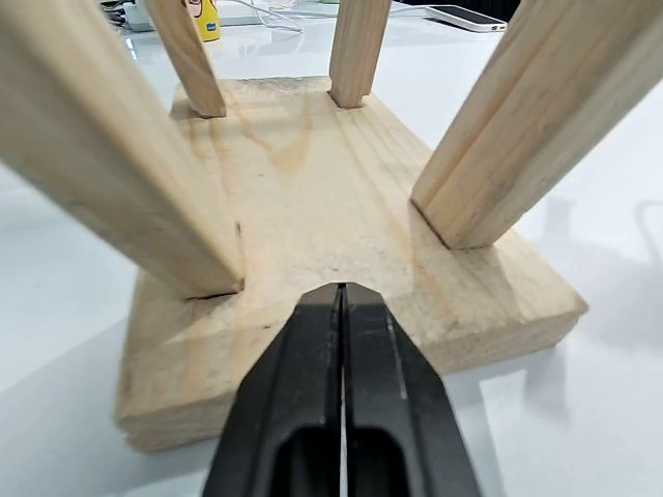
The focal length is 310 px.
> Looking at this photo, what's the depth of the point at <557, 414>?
Roughly 10.9 centimeters from the viewpoint.
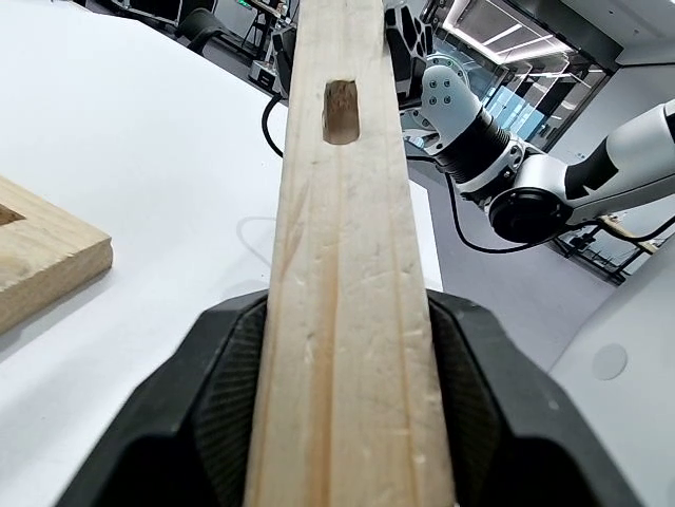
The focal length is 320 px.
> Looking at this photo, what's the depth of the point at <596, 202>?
Roughly 29.3 centimeters from the viewpoint.
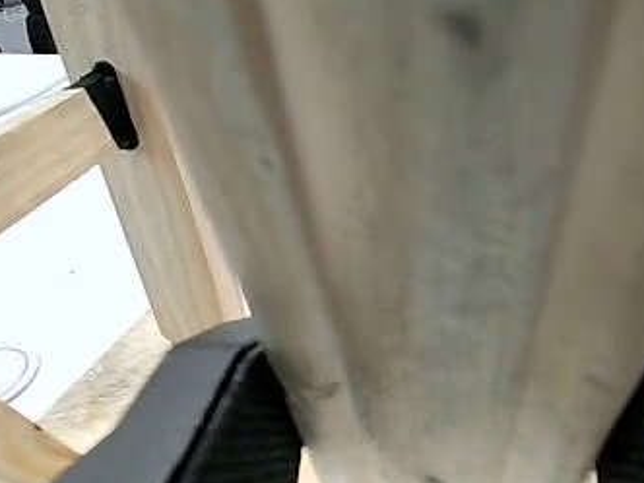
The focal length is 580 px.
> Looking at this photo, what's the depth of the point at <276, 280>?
Roughly 6.4 centimeters from the viewpoint.
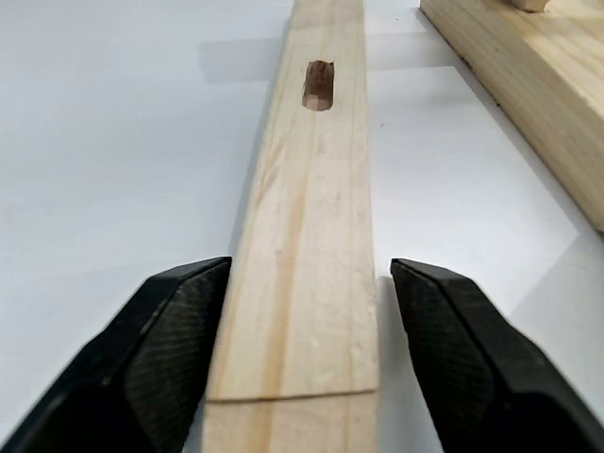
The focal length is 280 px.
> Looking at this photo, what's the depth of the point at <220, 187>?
Roughly 12.6 centimeters from the viewpoint.
